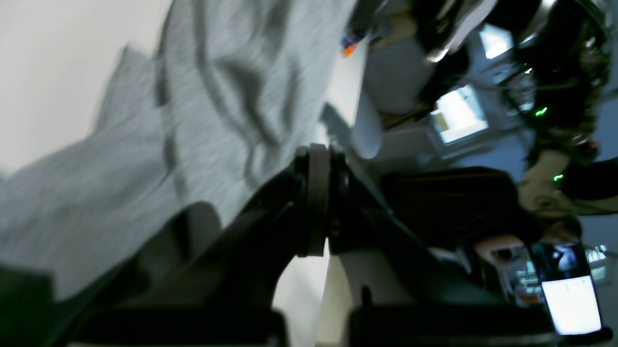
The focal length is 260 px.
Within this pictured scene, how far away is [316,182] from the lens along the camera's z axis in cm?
9.8
